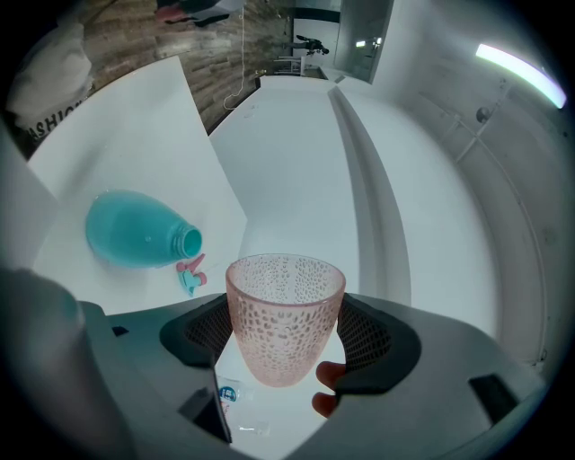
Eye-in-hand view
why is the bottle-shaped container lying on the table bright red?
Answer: it's not red, it's teal
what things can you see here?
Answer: there's a pink textured cup, a teal bottle-shaped container, a small pink and teal item, a white table, a wood-look floor and a bright ceiling light.
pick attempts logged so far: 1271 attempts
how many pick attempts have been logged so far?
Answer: 1271 pick attempts have been logged so far.
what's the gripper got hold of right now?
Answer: a pink translucent cup
The point at 281,267 is less than 8 centimetres from camera, true?
Answer: No
So how far away from us is the point at 289,190 in this picture? In cm, please. A rough figure will do. Tell me briefly.
Answer: Somewhere near 80 centimetres.
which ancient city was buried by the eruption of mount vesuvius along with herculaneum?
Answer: pompeii
Could you estimate how far the point at 391,243 is from the camera? In cm, please. A rough figure will do. Tell me briefly.
Answer: Looks like 58 centimetres.
